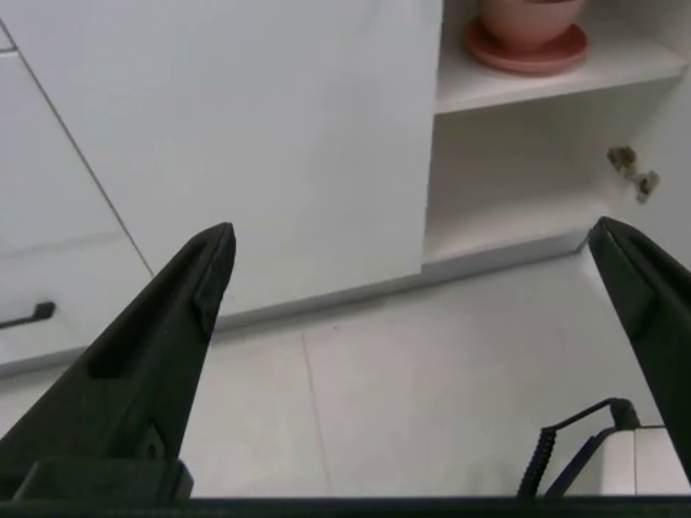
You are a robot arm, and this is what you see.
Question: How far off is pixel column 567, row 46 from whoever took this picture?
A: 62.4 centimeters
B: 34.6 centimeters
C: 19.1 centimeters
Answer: A

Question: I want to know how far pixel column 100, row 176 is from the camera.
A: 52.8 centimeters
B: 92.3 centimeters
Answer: A

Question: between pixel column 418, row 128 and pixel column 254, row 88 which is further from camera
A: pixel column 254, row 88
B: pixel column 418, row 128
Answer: B

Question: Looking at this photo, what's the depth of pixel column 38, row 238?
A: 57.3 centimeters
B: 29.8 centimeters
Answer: A

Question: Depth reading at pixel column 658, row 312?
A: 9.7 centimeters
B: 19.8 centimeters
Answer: A

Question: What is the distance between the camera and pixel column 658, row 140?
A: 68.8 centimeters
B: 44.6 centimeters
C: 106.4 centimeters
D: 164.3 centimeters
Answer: A

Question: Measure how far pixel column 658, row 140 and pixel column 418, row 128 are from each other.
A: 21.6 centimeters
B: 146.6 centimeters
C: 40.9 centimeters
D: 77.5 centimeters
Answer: C

